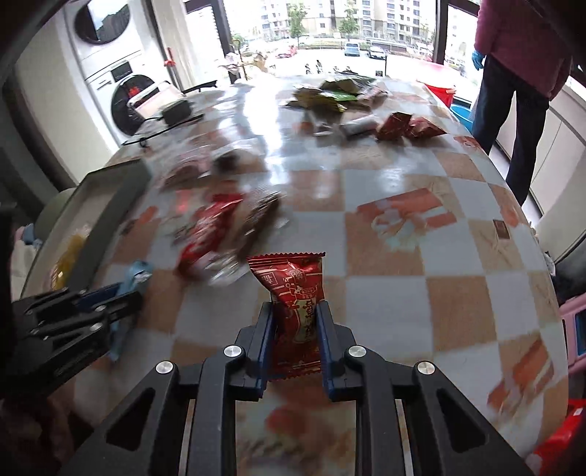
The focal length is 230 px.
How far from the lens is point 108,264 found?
8.06 inches

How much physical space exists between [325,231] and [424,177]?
14.0 cm

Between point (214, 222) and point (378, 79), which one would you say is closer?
point (214, 222)

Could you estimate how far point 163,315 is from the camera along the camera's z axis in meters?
0.166

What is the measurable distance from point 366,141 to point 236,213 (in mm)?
189

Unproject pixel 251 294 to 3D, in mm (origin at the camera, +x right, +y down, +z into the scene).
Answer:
(-34, 33, 169)

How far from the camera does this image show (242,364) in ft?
0.236

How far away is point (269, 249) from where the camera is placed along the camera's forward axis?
18.9 centimetres

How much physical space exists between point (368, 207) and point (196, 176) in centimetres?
20.9

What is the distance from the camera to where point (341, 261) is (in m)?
0.176

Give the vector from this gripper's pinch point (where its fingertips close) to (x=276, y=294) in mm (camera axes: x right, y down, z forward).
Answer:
(-10, -16, -23)

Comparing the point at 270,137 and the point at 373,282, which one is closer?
the point at 373,282

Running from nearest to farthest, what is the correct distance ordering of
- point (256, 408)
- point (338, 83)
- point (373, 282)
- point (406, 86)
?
point (256, 408)
point (373, 282)
point (338, 83)
point (406, 86)

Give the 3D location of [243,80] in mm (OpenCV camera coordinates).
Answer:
(-403, -1319, 1353)

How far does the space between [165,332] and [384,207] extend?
225 millimetres

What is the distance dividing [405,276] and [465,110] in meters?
2.132

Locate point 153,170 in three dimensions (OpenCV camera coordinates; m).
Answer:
(-0.229, -0.129, 0.297)

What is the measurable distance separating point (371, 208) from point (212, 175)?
190mm

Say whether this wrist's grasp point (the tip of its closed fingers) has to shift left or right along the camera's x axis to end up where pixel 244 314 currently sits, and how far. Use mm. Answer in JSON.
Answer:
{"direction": "left", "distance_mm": 39}

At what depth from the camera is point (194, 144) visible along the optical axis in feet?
1.036

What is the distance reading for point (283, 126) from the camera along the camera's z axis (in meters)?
0.306

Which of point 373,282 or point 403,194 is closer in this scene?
point 373,282

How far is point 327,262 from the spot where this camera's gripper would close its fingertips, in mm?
60

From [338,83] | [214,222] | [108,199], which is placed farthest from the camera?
[338,83]

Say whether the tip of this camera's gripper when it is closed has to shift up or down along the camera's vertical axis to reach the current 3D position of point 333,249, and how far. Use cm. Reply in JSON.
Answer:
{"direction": "up", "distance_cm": 3.8}

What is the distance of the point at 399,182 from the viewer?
8.51 inches

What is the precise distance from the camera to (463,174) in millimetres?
216
